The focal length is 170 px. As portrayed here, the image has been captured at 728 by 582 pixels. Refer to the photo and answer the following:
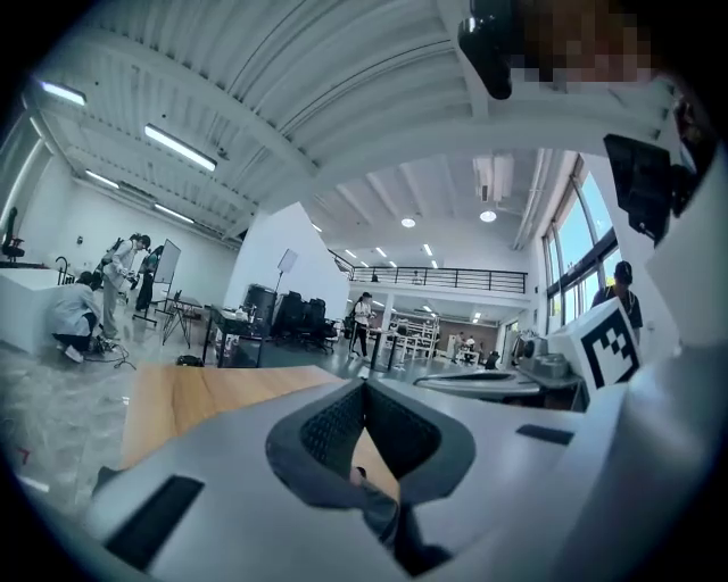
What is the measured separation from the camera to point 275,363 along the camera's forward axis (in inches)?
89.13

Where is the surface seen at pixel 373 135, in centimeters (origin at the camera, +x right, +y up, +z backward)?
(12.1, 158.9, -135.6)

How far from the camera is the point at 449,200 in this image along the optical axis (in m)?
5.20

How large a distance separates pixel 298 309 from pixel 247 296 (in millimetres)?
1147

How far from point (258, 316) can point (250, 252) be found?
122.6cm

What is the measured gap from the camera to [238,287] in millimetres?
2652

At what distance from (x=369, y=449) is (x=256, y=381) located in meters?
0.58

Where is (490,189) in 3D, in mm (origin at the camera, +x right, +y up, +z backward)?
(3661, 2959, -3715)

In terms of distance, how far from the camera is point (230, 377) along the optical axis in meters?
0.61

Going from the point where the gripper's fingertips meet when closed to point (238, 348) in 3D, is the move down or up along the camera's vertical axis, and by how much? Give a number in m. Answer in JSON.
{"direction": "down", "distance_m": 0.784}

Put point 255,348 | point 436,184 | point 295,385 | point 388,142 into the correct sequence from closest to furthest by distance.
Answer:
point 295,385 → point 388,142 → point 255,348 → point 436,184

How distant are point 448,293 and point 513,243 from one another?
3.33 m

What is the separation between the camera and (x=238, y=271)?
262.6cm

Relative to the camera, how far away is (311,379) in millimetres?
897

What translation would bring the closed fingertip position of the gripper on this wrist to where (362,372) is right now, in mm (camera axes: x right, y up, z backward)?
(3, -1364, -2782)

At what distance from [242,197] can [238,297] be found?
196.5cm

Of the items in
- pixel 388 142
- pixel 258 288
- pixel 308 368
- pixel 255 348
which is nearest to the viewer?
pixel 308 368

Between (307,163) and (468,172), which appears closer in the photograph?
(307,163)

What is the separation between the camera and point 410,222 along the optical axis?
6242 mm

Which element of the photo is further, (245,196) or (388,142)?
(245,196)

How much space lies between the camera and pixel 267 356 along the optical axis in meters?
2.41

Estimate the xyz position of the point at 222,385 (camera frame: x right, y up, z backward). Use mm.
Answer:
(-562, -375, -525)

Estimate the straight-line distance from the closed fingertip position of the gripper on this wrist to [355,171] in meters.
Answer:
2.02

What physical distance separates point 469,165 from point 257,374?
5924 millimetres

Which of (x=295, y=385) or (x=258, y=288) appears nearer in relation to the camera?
(x=295, y=385)

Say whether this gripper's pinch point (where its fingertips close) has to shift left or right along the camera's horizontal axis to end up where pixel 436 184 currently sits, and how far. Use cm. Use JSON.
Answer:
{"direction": "right", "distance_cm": 241.5}

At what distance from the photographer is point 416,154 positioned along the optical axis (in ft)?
4.12
